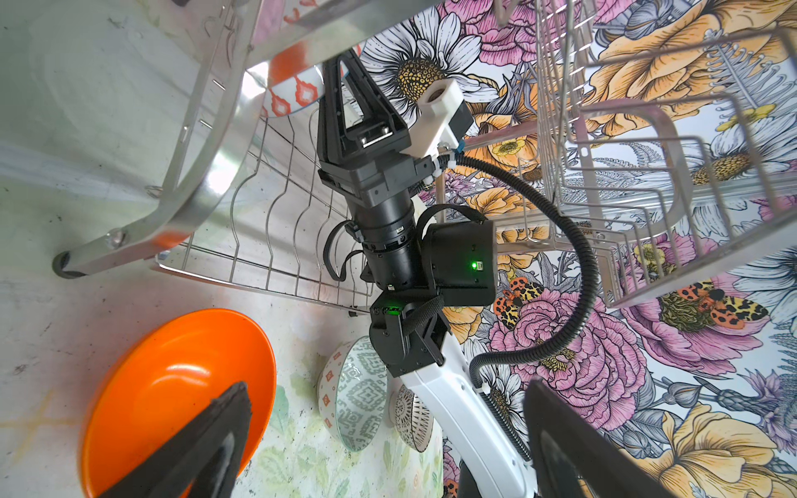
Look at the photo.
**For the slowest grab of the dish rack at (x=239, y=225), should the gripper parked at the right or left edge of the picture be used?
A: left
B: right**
B: right

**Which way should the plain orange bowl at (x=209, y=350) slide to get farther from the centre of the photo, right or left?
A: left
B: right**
A: left

